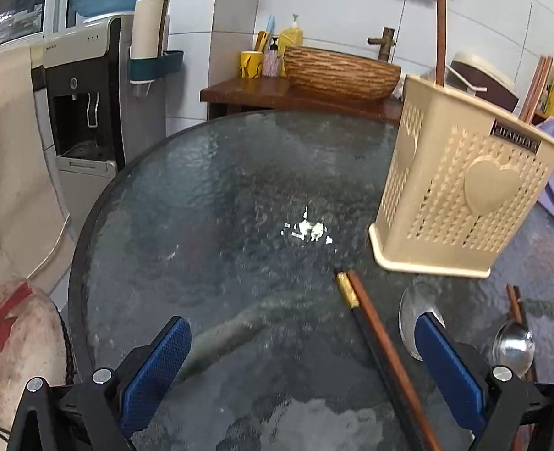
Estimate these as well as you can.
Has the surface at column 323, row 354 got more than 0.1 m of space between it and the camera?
Yep.

